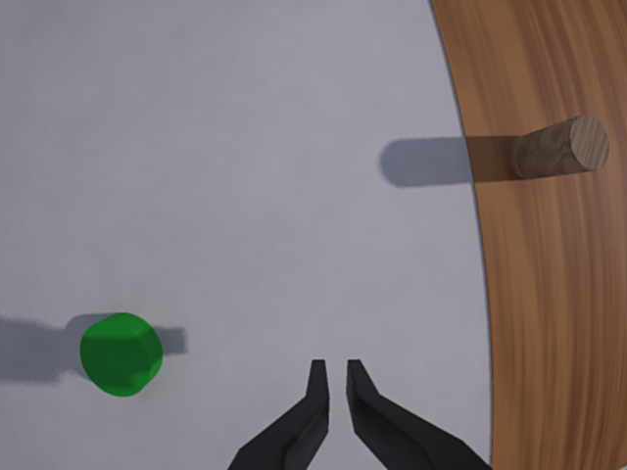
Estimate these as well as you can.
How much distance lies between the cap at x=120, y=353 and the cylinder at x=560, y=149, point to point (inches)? 7.9 in.
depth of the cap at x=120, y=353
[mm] 160 mm.
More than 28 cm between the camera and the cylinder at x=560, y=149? No.
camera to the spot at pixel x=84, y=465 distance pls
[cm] 18.2 cm.
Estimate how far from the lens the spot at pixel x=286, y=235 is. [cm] 17.3 cm.
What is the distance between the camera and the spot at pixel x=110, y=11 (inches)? 6.6 in.
